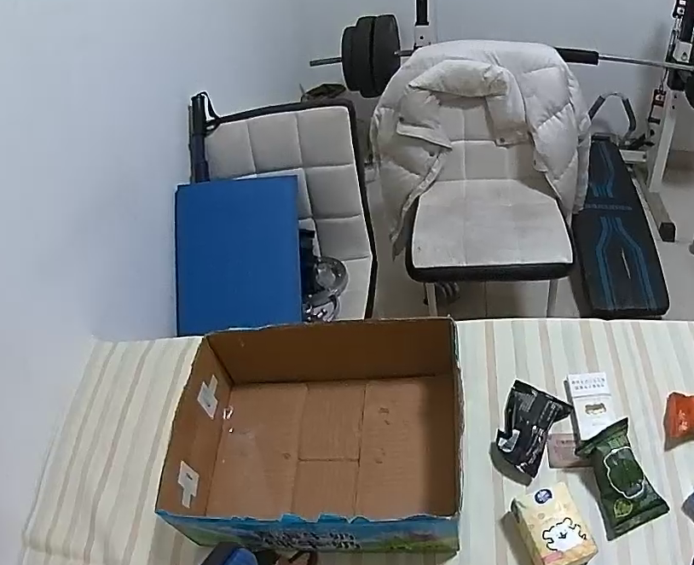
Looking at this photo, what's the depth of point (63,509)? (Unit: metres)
Approximately 0.651m.

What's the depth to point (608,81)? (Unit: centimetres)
About 194.8cm from the camera.

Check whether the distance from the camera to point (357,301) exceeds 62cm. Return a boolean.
True

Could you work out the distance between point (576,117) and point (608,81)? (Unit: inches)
roughly 34.9in

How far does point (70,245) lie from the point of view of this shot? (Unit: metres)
The depth is 0.822m.

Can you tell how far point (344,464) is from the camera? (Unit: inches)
It's roughly 24.0in from the lens.

